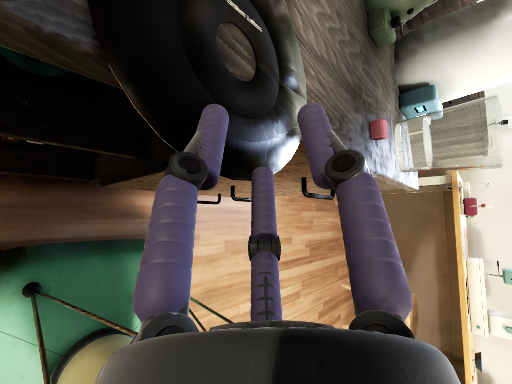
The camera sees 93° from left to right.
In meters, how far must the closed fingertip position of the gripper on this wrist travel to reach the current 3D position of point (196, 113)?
0.044

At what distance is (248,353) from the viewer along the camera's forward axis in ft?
0.112

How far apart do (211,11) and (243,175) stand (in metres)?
0.102

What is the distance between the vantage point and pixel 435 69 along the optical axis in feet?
1.528

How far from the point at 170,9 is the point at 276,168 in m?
0.115

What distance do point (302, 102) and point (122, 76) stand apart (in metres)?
0.156

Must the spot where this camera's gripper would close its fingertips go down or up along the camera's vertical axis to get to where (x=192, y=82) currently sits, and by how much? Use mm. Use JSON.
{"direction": "up", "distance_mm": 39}

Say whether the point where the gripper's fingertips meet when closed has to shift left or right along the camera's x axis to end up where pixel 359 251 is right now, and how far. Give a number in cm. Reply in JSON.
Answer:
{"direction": "right", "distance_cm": 2.4}

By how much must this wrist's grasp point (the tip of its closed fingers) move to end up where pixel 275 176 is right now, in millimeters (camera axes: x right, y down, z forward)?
(32, -7, 318)

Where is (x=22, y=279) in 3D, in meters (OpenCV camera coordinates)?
(-0.439, 0.164, 0.457)

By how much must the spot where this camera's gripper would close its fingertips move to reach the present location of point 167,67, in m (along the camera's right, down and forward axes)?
(-0.049, -0.042, -0.003)

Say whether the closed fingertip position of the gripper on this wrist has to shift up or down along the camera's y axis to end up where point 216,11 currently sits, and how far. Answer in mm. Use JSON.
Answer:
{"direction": "up", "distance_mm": 91}

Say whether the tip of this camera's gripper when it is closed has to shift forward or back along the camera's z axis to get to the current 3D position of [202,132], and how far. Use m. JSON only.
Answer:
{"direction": "back", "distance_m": 0.025}

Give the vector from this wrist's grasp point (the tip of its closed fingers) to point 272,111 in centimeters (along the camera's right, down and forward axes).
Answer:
(0.9, -4.0, 6.0)

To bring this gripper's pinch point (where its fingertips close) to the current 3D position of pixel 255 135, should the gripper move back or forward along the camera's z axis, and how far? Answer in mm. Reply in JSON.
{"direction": "forward", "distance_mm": 44}

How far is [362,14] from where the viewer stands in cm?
37.2

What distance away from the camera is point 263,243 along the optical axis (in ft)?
0.406

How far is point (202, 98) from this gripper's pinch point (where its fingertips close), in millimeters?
49

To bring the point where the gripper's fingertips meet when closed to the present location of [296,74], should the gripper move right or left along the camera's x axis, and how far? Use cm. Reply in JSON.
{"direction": "right", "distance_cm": 3.2}

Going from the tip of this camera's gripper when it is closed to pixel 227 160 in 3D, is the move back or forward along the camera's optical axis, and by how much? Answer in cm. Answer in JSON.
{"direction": "forward", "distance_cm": 2.3}
